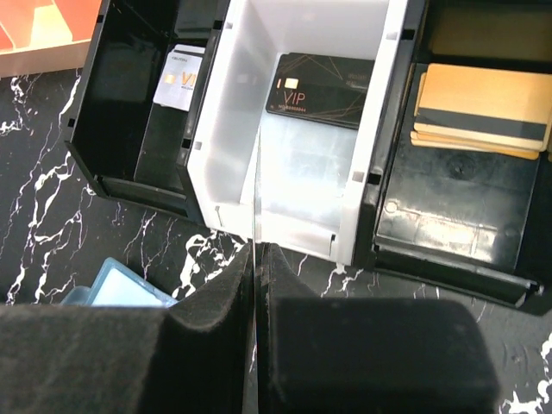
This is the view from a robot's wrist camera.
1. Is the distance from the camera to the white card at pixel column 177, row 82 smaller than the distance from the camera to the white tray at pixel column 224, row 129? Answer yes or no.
no
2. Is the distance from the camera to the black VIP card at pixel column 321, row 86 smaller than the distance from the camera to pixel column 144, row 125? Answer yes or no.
yes
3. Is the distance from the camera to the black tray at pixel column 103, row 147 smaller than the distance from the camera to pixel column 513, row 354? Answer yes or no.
no
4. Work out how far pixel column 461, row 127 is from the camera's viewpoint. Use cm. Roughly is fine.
Somewhere near 25 centimeters.
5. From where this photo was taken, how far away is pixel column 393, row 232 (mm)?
Close to 263 millimeters.
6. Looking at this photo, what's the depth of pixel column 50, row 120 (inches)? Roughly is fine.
15 inches, roughly.
